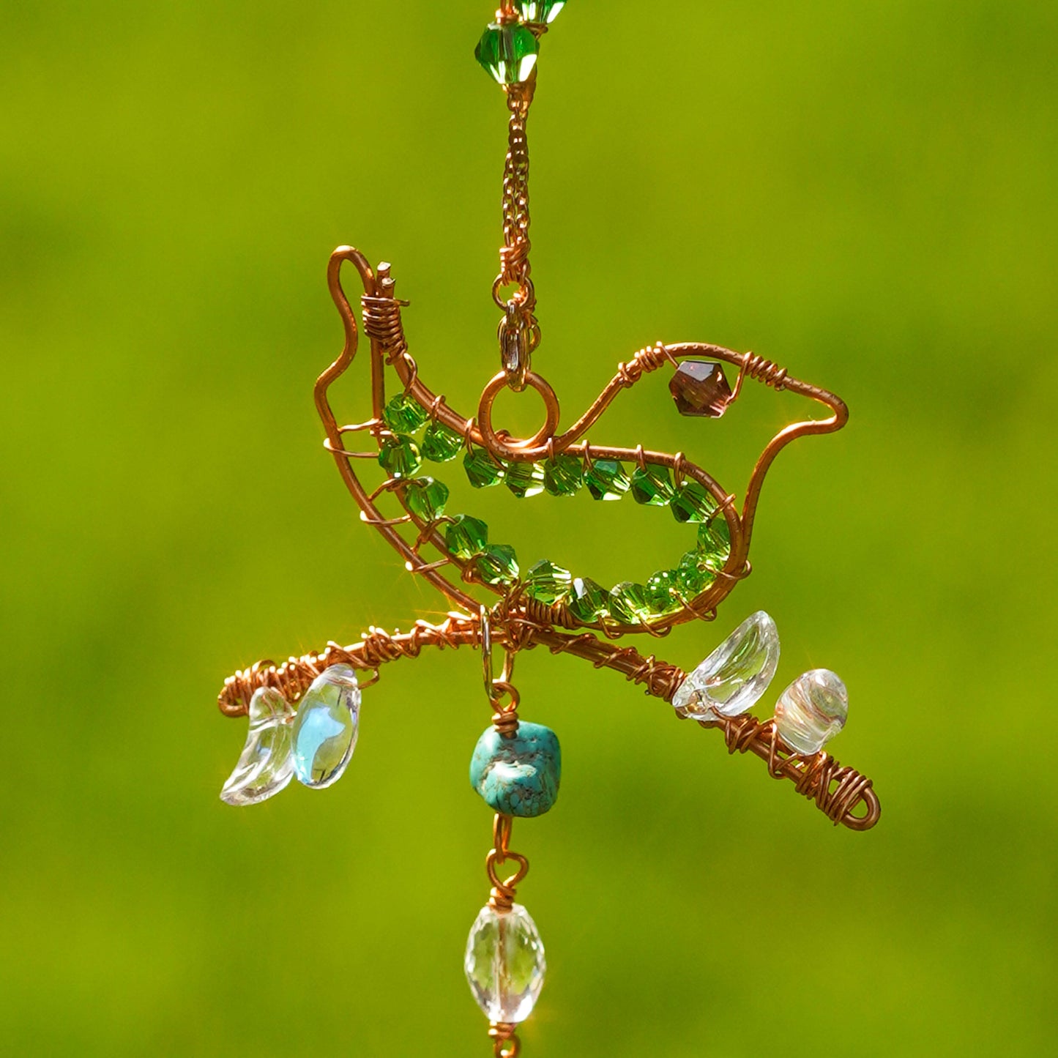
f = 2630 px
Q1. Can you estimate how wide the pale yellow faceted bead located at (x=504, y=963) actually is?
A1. About 0.8 centimetres

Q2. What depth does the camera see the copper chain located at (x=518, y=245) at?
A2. About 24.9 centimetres

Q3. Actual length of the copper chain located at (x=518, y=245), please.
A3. About 2.9 centimetres

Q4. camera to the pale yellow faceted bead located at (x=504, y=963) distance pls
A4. About 25.9 centimetres

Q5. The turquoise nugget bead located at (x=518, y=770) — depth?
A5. About 25.3 centimetres

